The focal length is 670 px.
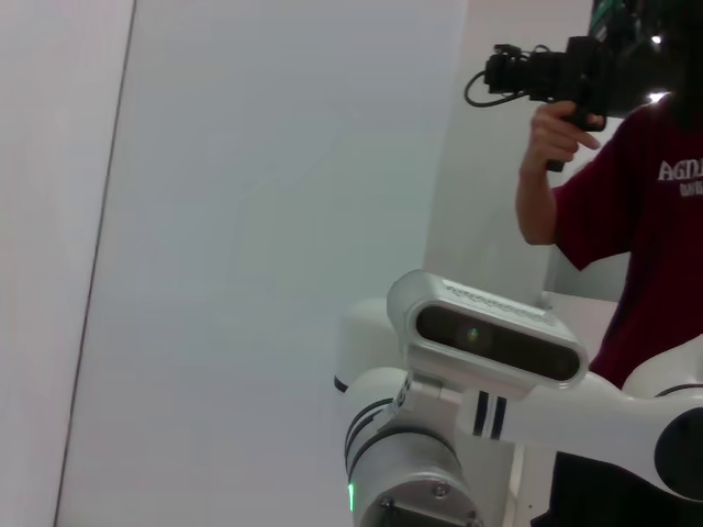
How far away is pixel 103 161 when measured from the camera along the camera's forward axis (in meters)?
0.780

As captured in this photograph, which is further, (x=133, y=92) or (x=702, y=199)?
(x=702, y=199)

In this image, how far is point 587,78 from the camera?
0.831 meters

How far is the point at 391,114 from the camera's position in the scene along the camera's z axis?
0.800m

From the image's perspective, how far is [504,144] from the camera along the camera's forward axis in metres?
1.872

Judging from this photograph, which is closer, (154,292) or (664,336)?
(154,292)

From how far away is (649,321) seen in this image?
3.116 feet

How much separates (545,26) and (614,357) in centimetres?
116.8

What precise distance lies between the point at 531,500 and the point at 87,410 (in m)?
1.201

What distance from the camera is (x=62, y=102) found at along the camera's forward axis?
2.242ft

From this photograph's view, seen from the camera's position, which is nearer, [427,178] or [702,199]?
[427,178]

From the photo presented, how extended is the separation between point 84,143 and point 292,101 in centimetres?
23.9

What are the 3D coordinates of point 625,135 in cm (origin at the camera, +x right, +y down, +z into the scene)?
(44.1, -20.5, 105.9)

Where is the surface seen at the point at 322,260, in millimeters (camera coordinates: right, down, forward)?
(-26, -7, 799)

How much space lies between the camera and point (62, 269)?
0.722m

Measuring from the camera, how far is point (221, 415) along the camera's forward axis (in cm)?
79.7

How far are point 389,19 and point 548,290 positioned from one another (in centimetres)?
124.6

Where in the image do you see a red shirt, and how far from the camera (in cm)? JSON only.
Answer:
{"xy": [649, 220], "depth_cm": 100.4}
